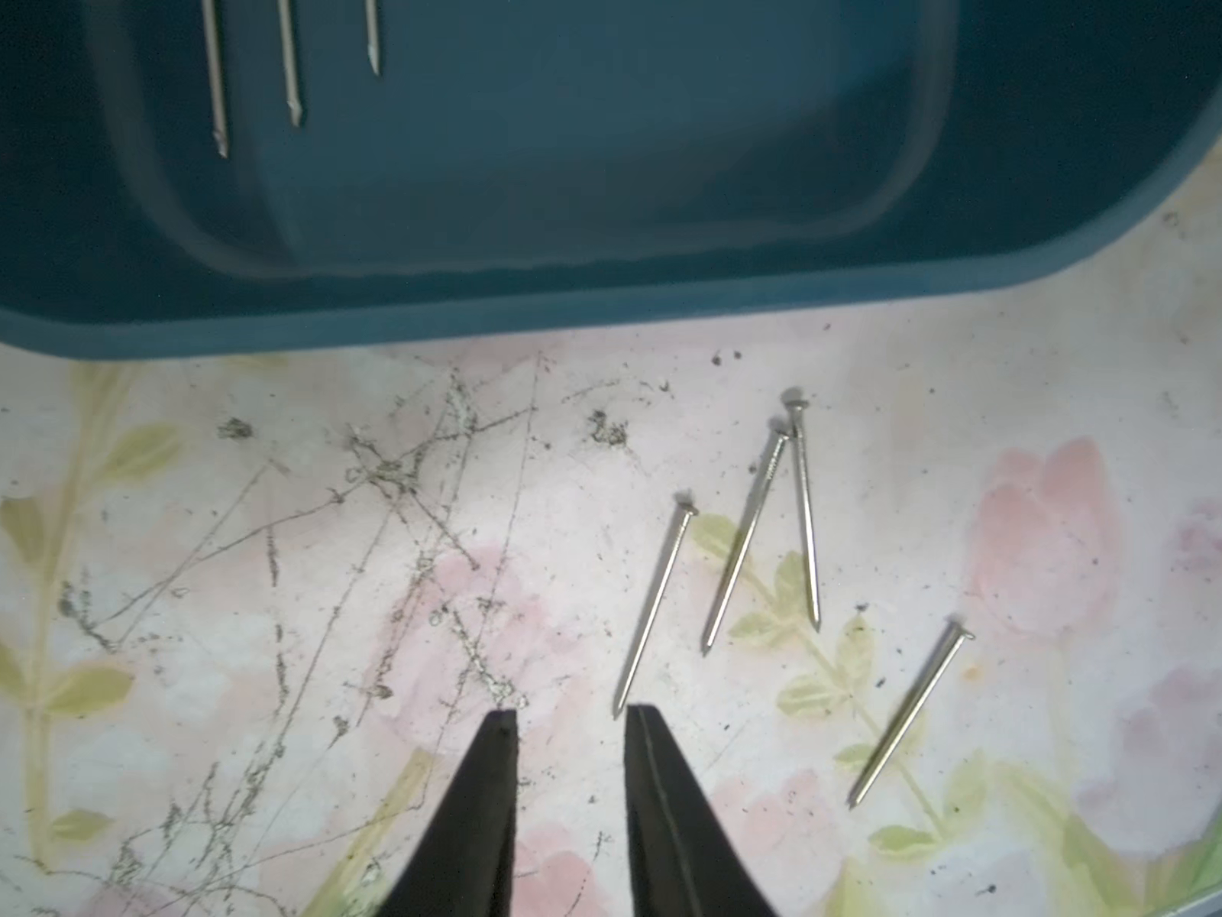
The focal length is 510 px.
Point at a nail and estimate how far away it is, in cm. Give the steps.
Location: (955, 635)
Opposite edges: (862, 800), (962, 627)
Apparent size = √((962 - 862)² + (800 - 627)²) = 200 px
True size ≈ 6.9 cm
Distance from the camera = focal length × true size / apparent size = 510 × 6.9 / 200 = 17.6 cm
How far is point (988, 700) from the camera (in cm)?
18.2
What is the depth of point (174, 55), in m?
0.131
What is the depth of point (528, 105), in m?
0.139
